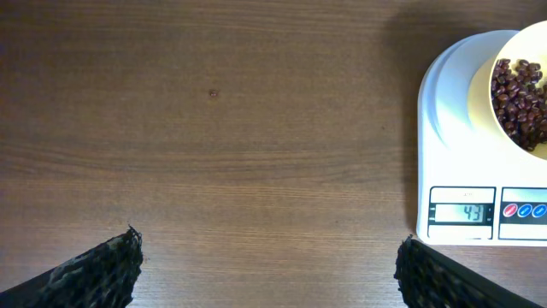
Tell the distance of the fingers tips to the scale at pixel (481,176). Measure in m. Answer in a sentence.
From the end effector fingertips to the scale it is 0.286 meters.
